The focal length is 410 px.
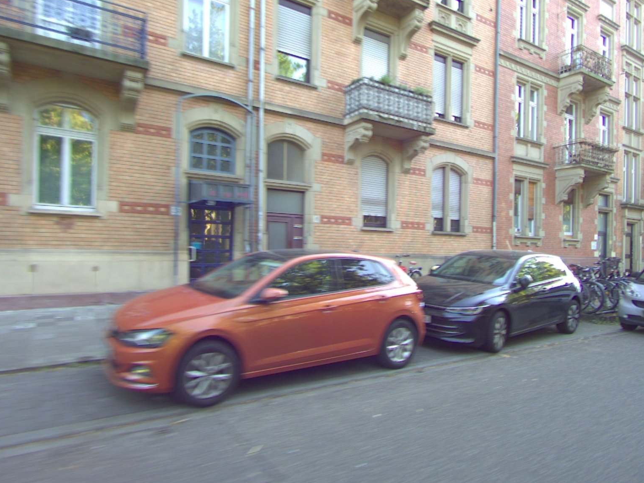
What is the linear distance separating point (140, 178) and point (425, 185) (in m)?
8.79

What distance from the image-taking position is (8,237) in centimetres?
741

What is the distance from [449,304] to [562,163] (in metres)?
14.2

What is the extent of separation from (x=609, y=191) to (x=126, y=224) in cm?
2180

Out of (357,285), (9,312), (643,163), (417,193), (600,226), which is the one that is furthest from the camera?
(643,163)

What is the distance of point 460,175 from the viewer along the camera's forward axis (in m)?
14.9

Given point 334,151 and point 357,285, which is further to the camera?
point 334,151

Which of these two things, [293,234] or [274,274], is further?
[293,234]

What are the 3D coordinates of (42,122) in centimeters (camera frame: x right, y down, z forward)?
(-568, -232, 812)

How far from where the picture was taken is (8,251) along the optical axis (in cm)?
735

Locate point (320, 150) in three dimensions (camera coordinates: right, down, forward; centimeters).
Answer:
(-6, -240, 1139)

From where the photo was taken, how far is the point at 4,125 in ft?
24.1

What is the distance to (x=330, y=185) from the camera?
37.9ft

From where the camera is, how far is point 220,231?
1111cm

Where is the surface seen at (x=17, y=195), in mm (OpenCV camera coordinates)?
(-5732, -832, 7487)

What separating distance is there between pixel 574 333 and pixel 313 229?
20.4 ft

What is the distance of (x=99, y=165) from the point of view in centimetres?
830

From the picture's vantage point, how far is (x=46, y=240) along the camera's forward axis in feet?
25.5

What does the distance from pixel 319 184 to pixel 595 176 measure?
13.9 metres

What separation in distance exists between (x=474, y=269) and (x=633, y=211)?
19938mm

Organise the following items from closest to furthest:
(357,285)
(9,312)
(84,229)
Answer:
(357,285), (9,312), (84,229)

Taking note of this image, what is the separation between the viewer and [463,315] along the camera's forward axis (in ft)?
20.2

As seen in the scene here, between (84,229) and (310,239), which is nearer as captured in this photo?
(84,229)
